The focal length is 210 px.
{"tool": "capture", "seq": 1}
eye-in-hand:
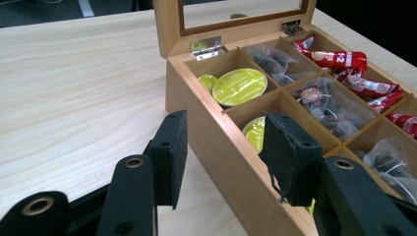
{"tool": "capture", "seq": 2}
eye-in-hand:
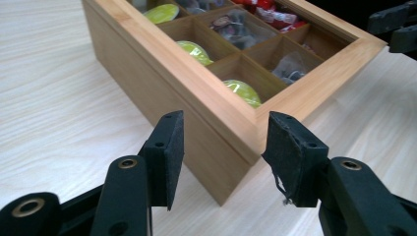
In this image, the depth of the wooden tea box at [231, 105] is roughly 13.0cm.
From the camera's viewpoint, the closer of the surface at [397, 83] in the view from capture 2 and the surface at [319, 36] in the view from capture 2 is the surface at [319, 36] in the view from capture 2.
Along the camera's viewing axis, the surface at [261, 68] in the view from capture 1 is 21.5cm out.
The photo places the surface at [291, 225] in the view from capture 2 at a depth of 17.6cm.
